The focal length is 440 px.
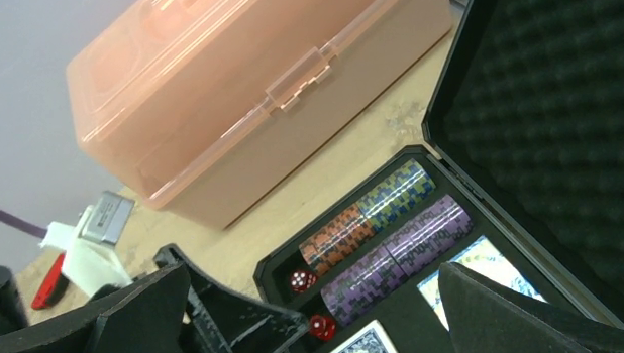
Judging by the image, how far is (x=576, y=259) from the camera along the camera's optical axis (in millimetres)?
300

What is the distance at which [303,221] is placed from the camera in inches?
19.85

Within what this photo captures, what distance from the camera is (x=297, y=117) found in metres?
0.482

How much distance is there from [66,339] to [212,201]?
1.413 feet

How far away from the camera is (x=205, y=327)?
0.888 feet

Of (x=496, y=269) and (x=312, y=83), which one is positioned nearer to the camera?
(x=496, y=269)

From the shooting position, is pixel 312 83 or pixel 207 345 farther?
pixel 312 83

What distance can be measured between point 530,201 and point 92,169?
620mm

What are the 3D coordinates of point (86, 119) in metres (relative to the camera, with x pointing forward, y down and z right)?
(0.422, -0.055, -0.217)

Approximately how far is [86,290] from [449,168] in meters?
0.298

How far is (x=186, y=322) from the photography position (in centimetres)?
27.5

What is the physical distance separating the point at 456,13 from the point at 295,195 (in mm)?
304

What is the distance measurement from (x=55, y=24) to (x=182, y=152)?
266 mm

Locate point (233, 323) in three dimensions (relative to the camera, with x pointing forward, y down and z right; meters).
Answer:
(0.294, 0.097, -0.052)

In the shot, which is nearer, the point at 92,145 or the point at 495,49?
the point at 495,49

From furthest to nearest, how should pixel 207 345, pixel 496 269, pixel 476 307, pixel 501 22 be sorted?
1. pixel 501 22
2. pixel 496 269
3. pixel 207 345
4. pixel 476 307

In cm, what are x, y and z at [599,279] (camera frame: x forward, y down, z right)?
(28.8, 6.9, 19.2)

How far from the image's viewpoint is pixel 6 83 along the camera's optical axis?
56.2 cm

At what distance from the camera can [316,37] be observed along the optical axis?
441mm

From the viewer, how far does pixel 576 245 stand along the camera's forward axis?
0.303m

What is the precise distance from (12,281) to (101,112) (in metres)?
0.234

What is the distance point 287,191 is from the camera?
53.9 centimetres

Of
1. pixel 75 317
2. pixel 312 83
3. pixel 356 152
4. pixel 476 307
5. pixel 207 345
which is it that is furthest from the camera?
pixel 356 152
